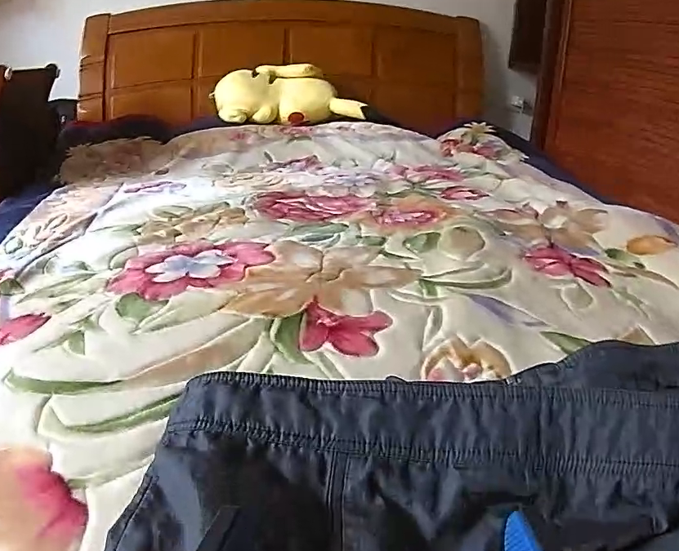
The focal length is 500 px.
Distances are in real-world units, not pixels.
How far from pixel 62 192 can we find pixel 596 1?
58.81 inches

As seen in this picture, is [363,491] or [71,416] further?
[71,416]

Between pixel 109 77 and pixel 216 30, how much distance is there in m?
0.382

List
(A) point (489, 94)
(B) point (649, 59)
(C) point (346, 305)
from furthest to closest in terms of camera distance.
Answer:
(A) point (489, 94) > (B) point (649, 59) > (C) point (346, 305)

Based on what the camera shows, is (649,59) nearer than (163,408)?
No

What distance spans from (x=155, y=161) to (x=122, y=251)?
646 mm

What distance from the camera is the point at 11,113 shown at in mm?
957

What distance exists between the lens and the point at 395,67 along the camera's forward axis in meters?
1.664

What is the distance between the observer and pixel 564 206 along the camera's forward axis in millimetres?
869

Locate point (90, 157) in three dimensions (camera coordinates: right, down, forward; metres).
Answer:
(-0.672, -0.353, 1.236)

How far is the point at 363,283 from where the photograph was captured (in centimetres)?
56.9

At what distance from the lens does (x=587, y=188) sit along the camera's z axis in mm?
1162

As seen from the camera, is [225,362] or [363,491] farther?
[225,362]

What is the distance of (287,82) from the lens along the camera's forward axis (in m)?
1.467

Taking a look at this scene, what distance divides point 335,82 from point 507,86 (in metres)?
0.698

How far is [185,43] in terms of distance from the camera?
5.005ft

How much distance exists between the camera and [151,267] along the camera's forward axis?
0.604 meters

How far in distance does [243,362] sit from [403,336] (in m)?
0.150

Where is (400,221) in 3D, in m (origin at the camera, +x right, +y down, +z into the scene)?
(0.097, -0.089, 0.809)

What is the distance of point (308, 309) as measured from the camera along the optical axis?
0.506 metres

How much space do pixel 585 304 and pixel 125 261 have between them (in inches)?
22.75

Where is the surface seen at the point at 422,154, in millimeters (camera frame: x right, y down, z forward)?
(215, -330, 1317)

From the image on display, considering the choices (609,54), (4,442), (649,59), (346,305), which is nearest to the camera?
(4,442)
